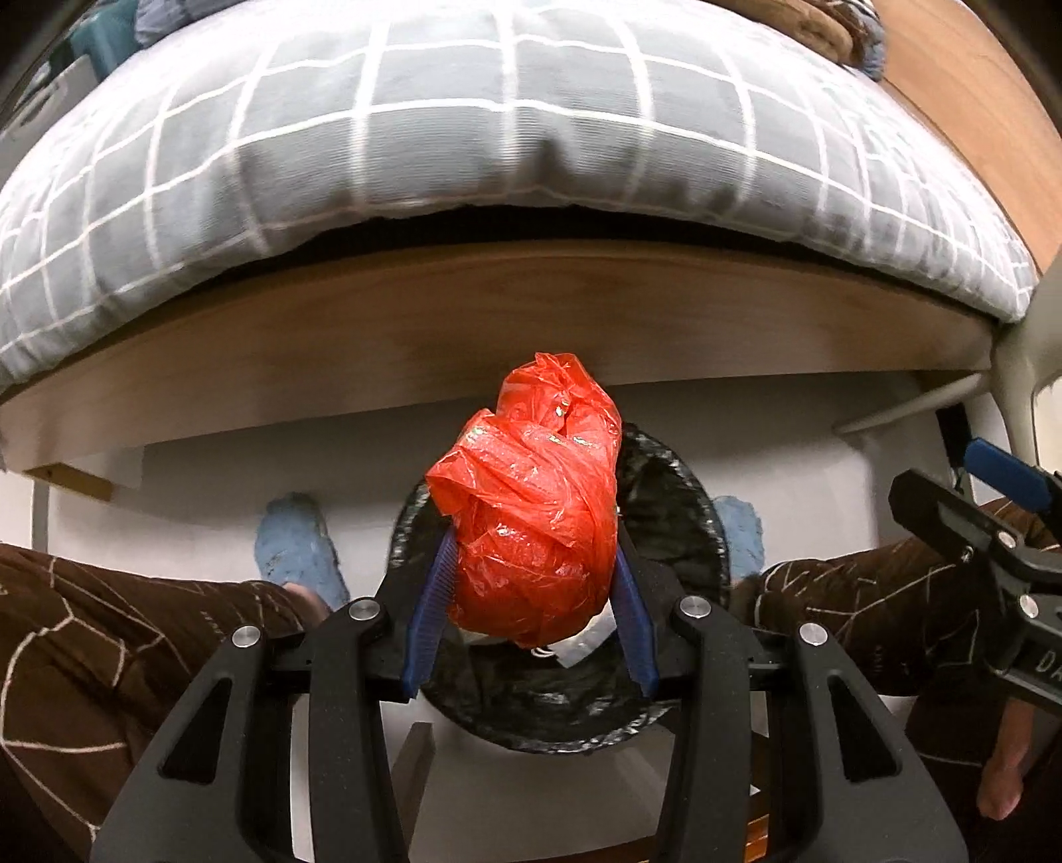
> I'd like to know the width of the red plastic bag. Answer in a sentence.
The real width of the red plastic bag is roughly 1.8 inches.
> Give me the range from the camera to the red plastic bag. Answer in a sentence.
In this image, the depth of the red plastic bag is roughly 3.6 inches.
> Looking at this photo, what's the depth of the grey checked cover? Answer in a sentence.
Relative to the camera, the grey checked cover sits at a depth of 4.3 inches.
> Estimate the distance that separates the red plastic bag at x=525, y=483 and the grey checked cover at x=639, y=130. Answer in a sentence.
Taking depth into account, the red plastic bag at x=525, y=483 and the grey checked cover at x=639, y=130 are 4.9 inches apart.
